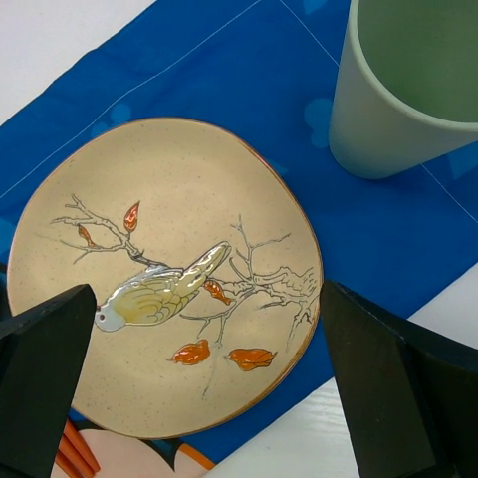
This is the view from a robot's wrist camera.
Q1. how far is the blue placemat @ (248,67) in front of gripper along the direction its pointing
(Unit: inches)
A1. The blue placemat @ (248,67): 7.6 inches.

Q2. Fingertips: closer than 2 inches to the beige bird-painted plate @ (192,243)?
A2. No.

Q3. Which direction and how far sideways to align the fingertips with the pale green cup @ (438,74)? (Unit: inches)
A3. It comes to 5.1 inches to the right.

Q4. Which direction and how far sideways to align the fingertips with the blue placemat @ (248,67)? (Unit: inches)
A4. 1.0 inches to the right.

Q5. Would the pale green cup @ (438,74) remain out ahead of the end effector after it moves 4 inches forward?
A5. Yes.

